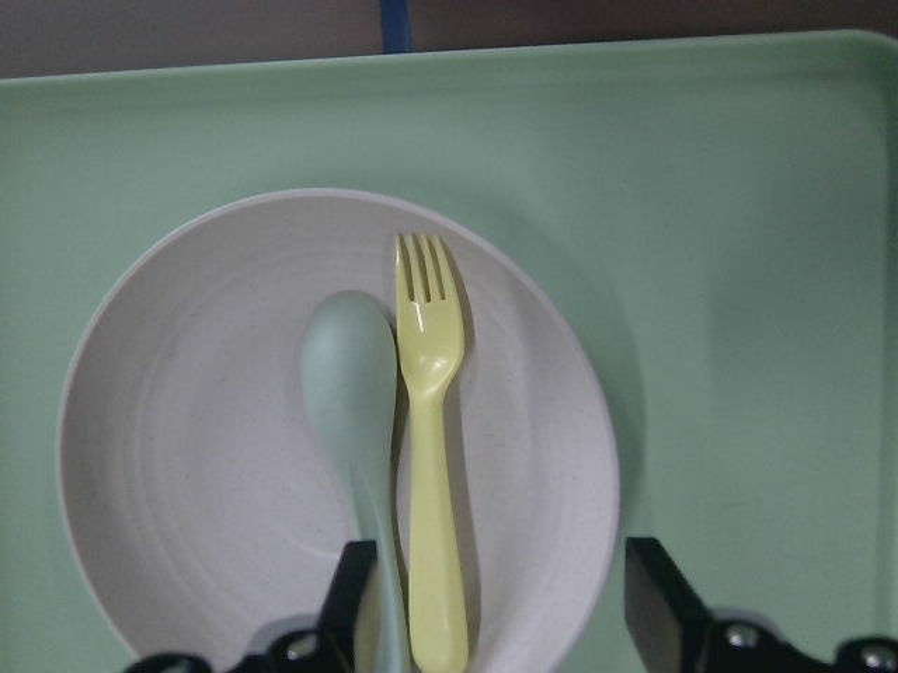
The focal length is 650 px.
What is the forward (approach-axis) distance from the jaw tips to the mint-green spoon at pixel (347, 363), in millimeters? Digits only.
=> 68
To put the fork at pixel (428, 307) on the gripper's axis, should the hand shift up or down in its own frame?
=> up
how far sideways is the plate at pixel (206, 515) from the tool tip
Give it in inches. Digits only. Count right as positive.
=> -4.2
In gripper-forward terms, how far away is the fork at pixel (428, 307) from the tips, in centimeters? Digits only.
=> 7.5
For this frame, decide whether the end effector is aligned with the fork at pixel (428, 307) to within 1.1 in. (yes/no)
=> No
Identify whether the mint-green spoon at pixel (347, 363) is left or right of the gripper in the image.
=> left
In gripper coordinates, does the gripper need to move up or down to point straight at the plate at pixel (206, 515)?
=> down
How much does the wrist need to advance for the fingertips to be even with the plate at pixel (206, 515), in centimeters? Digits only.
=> 8.9
